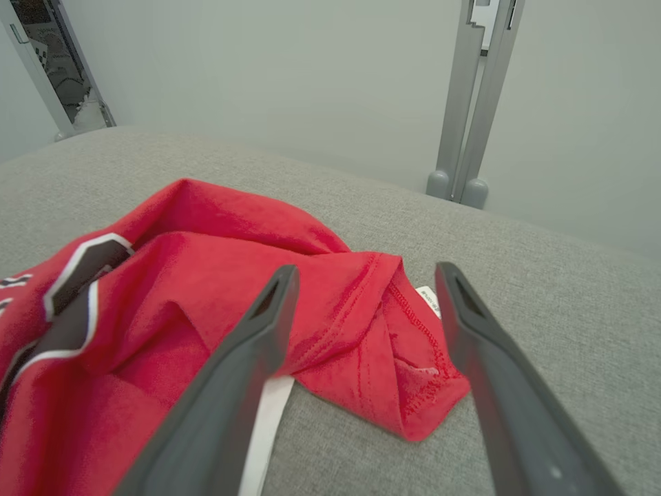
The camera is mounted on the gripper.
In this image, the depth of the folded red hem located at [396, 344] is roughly 17.2 centimetres.
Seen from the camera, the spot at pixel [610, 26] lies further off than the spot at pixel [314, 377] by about 21.1 centimetres.
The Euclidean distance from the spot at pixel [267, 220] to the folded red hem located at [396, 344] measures 9.9 centimetres.
